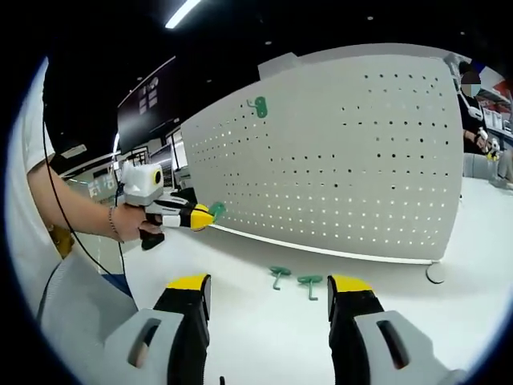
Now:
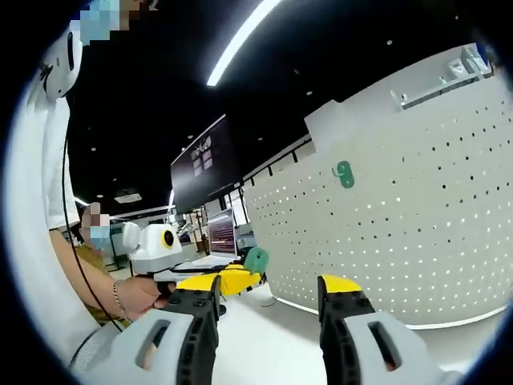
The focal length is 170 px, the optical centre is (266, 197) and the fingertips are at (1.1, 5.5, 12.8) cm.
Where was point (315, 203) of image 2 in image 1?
[236, 131]
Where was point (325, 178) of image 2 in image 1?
[245, 110]
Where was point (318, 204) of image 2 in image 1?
[238, 132]
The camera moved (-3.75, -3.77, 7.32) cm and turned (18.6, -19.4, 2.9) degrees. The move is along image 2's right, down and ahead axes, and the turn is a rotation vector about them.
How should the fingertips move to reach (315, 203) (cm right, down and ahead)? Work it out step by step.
Same point in image 1: (236, 131)
Lens distortion: too large to triangulate
Depth ≈ 32.1 cm
Right of the camera ≈ 9.6 cm
Down from the camera ≈ 1.2 cm
From the fingertips = (right, down, depth) - fingertips = (9.6, 1.2, 32.1) - (1.1, 5.5, 12.8) = (8.5, -4.3, 19.3) cm
Between the fingers? no
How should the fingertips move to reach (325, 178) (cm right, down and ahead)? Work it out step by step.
Same point in image 1: (245, 110)
Lens distortion: too large to triangulate
Depth ≈ 29.3 cm
Right of the camera ≈ 10.8 cm
Down from the camera ≈ -3.4 cm
From the fingertips = (right, down, depth) - fingertips = (10.8, -3.4, 29.3) - (1.1, 5.5, 12.8) = (9.7, -8.9, 16.5) cm
Between the fingers? no
